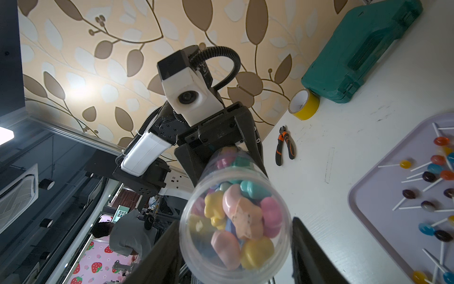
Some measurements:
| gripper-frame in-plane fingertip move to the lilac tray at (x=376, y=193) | right by 273 millimeters; down by 133 millimeters |
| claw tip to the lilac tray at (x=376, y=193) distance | 346 millimeters |
